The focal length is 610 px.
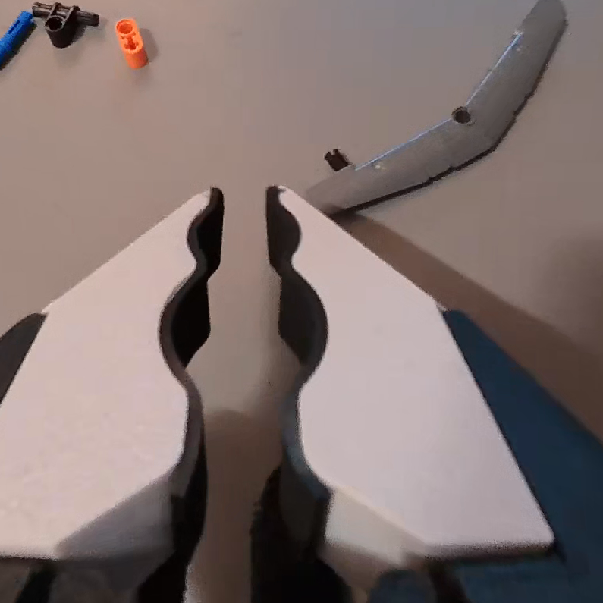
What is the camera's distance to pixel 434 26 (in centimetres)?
20.8

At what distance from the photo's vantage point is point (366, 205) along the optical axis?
188 millimetres

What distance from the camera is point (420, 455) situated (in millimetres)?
76

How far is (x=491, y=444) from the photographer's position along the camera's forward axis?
0.078 meters

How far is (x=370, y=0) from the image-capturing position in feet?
0.694

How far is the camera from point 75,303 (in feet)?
0.308
